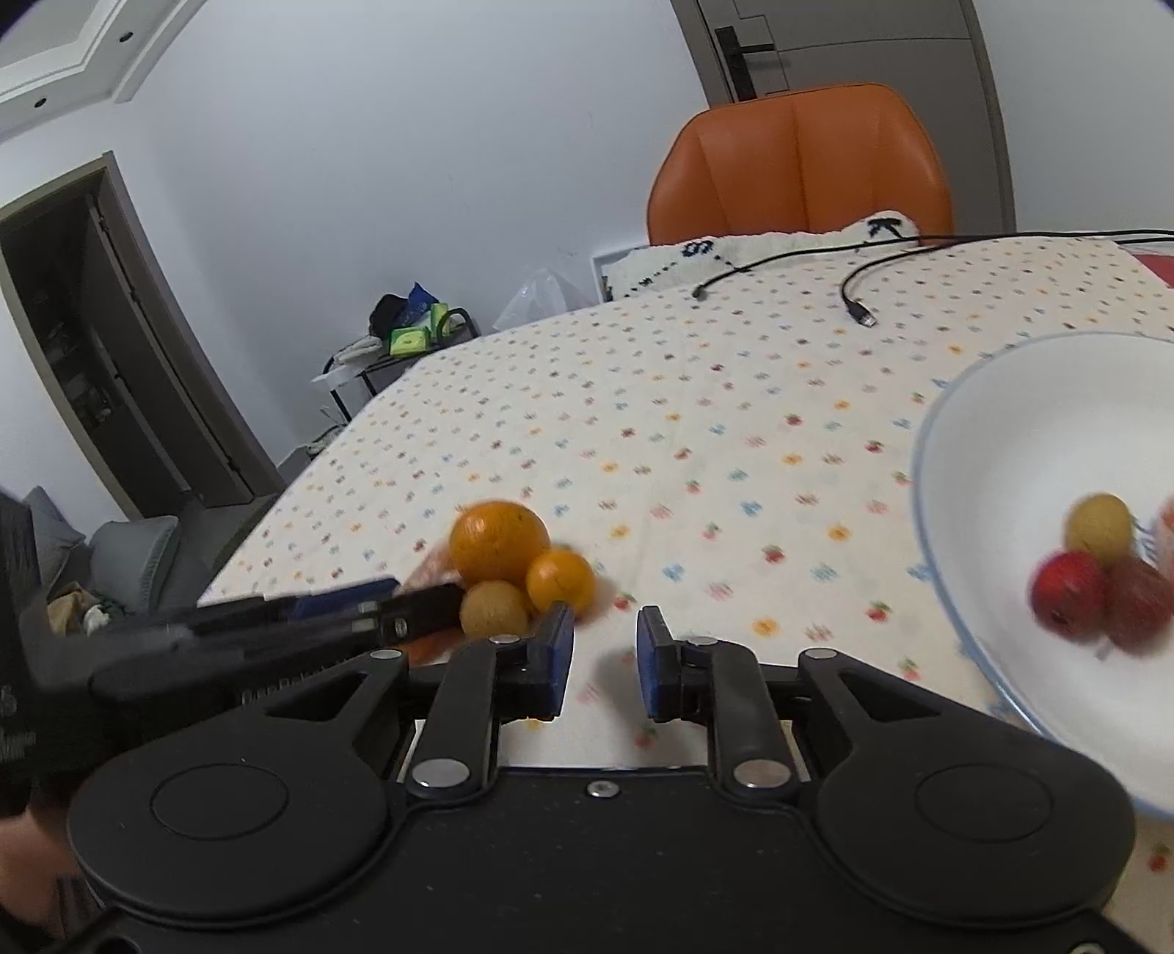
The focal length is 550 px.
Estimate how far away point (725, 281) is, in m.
0.439
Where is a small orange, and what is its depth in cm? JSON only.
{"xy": [560, 574], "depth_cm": 18.6}
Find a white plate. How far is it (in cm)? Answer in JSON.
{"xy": [1054, 422], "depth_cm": 15.8}
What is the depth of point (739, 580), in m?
0.185
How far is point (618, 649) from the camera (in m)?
0.179
